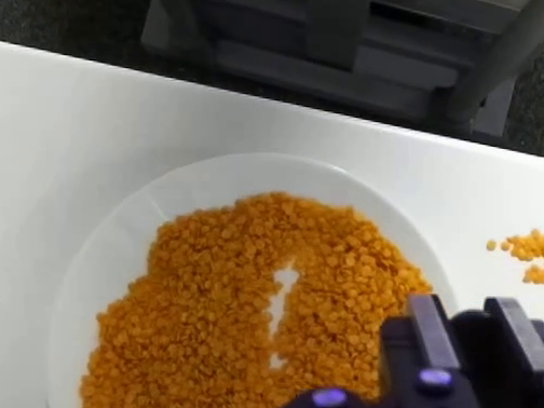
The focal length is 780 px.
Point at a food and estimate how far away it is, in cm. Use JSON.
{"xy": [184, 384], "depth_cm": 33.8}
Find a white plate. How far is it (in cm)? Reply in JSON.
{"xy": [222, 179], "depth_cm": 34.6}
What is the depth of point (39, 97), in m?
0.36
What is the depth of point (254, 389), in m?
0.34
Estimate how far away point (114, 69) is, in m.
0.36
